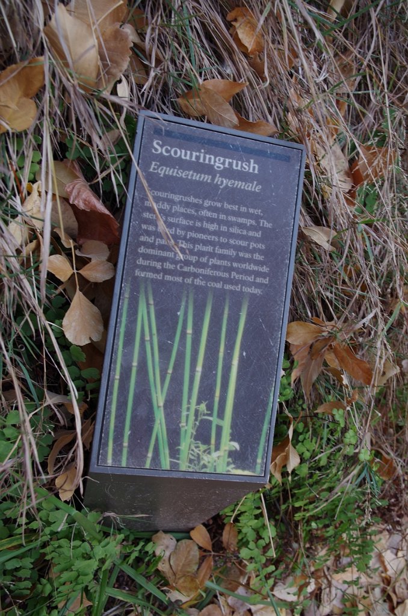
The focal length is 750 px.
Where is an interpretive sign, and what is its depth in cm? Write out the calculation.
Position in the image: (195, 322)
Edges: (163, 528), (225, 130)
Apparent span = √((225 - 163)² + (528 - 130)²) = 403 px
True span ≈ 23.4 cm
Distance = focal length × true span / apparent span = 750 × 23.4 / 403 = 43.5 cm
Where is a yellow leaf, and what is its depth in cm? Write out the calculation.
Position in the image: (74, 46)
Edges: (55, 10), (95, 86)
Apparent span = √((95 - 55)² + (86 - 10)²) = 86 px
True span ≈ 4.9 cm
Distance = focal length × true span / apparent span = 750 × 4.9 / 86 = 42.7 cm
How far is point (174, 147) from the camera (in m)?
0.43
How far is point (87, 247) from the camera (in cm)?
46.8
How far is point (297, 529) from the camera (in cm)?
57.2
